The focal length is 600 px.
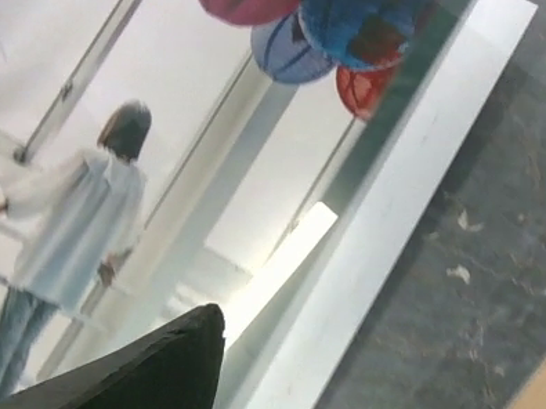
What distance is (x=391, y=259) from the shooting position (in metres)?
0.257

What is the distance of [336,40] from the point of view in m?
0.288

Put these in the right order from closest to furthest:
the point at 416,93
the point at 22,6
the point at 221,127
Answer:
the point at 416,93 → the point at 221,127 → the point at 22,6

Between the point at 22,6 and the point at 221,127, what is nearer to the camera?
the point at 221,127

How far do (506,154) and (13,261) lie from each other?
9.51 inches

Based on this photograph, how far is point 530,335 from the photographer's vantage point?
24.5 centimetres

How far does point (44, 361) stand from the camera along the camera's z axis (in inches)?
11.62

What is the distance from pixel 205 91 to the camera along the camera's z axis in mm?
303

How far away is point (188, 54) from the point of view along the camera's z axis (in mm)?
311

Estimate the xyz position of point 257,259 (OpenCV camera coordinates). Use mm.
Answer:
(-6, 25, 276)

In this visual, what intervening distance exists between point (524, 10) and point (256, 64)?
12.8 centimetres

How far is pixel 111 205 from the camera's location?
30.5 centimetres

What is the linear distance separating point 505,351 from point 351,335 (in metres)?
0.069

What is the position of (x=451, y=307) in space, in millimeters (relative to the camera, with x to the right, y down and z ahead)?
(80, 46, 258)

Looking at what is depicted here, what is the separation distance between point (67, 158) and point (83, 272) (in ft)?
0.191

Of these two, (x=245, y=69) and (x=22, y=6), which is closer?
(x=245, y=69)

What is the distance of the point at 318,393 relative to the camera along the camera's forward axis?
0.833 feet

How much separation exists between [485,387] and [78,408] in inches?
7.98

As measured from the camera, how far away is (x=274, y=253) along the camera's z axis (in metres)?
0.274

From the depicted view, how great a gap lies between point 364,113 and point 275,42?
5.8 centimetres

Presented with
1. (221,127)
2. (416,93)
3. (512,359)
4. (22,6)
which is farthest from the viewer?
(22,6)

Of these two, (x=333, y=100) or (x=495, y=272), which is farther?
(x=333, y=100)

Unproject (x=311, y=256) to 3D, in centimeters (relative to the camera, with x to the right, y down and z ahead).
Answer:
(1.8, 2.3, 26.9)
